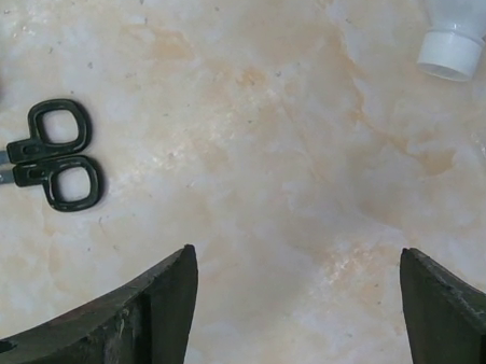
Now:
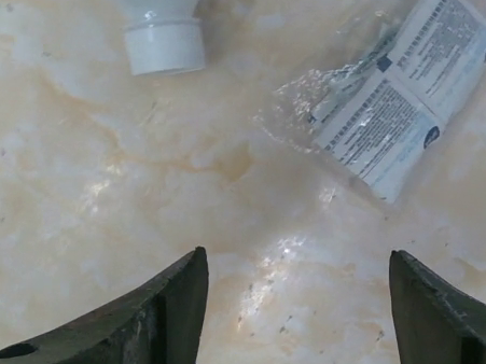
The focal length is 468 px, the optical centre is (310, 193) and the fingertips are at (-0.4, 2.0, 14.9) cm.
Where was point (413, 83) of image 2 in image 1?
out of view
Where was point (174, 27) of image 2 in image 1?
[470, 41]
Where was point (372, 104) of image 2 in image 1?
out of view
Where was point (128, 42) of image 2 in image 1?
[428, 38]
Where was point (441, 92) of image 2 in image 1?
out of view
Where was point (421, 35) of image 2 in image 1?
out of view
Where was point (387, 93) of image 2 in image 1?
out of view
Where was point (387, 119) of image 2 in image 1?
out of view
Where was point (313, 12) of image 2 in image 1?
out of view
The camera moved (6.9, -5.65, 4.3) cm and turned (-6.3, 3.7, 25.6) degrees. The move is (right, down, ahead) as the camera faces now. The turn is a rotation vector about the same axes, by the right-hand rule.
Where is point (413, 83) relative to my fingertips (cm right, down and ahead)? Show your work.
Same point in image 1: out of view, so can't triangulate
Depth by eye ~ 20.3 cm
Right of the camera = (x - centre x) * depth / focal length = (413 - 310) * 20.3 / 468 = 4.5 cm
Down from the camera = (y - centre y) * depth / focal length = (83 - 193) * 20.3 / 468 = -4.8 cm
Offset = (right, down, depth) - fingertips = (4.5, -4.8, 20.3) - (-0.4, 2.0, 14.9) = (4.9, -6.8, 5.4) cm
Between the fingers? no
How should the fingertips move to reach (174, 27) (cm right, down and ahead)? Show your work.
Same point in image 1: (470, 41)
Lens distortion: small
With the camera's turn undone = (470, 41) rotated by (6.3, -3.7, -25.6) degrees = (350, -64)
Parallax in x = 350 - 174 = 176 px
Pixels from centre = 350 - 310 = 40 px
Depth = (focal length * move right - pixels from centre * move ahead) / parallax = (468 * 6.9 - 40 * 4.3) / 176 = (3229.2 - 172) / 176 = 3057.2 / 176 = 17.4 cm
Right of the camera = (x - centre x) * depth / focal length = (174 - 310) * 17.4 / 468 = -5.1 cm
Down from the camera = (y - centre y) * depth / focal length = (27 - 193) * 17.4 / 468 = -6.2 cm
Offset = (right, down, depth) - fingertips = (-5.1, -6.2, 17.4) - (-0.4, 2.0, 14.9) = (-4.7, -8.2, 2.5) cm
Between the fingers? no
